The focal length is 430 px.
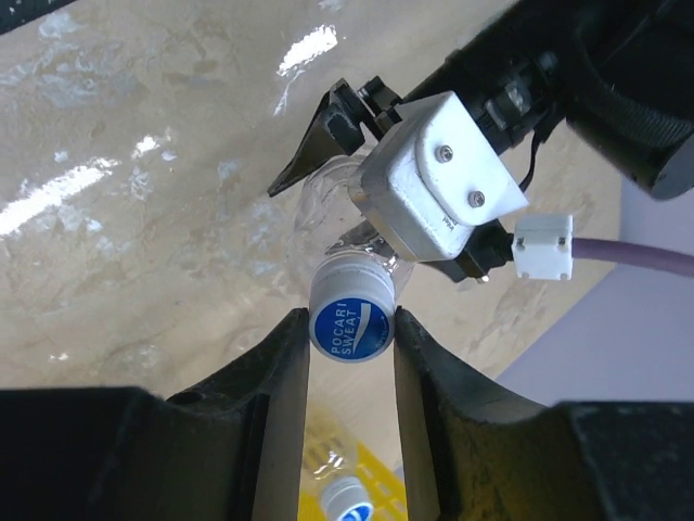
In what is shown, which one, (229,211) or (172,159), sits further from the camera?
(229,211)

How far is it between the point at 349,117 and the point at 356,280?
8.3 cm

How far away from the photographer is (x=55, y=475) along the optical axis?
0.102ft

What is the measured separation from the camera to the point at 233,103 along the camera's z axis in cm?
34.1

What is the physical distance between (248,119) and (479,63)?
21.2 cm

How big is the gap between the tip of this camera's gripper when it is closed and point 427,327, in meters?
0.453

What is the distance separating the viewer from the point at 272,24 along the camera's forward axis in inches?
13.07

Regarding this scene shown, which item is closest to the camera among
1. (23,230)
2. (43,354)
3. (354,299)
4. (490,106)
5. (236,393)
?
(236,393)

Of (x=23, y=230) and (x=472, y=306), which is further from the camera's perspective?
(x=472, y=306)

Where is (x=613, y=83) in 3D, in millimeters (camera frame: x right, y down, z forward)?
(104, -74, 171)

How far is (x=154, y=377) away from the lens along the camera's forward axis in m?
0.399

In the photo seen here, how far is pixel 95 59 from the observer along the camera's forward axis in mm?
283

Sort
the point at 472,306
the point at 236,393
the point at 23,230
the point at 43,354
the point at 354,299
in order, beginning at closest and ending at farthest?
the point at 236,393, the point at 354,299, the point at 23,230, the point at 43,354, the point at 472,306

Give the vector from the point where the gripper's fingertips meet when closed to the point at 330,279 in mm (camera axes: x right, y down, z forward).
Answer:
(-7, -14, -4)

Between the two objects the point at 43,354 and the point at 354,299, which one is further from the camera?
the point at 43,354

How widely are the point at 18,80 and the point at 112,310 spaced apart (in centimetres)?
17.8

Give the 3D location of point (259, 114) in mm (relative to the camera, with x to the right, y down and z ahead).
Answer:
(-80, -127, 355)

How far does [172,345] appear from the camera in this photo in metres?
0.397

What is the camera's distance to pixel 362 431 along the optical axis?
1.936ft

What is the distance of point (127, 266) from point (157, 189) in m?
0.069

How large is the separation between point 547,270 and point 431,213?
4.5 centimetres

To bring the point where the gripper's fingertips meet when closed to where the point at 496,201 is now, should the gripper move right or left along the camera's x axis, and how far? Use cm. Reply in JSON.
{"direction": "right", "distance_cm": 5.1}

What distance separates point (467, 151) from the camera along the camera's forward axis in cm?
14.4

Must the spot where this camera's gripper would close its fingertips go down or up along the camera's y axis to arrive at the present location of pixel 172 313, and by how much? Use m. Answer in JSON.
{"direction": "down", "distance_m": 0.024}

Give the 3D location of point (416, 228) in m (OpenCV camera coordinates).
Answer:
(0.021, -0.013, 0.143)

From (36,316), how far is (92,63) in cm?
19.3

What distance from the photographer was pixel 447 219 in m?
0.144
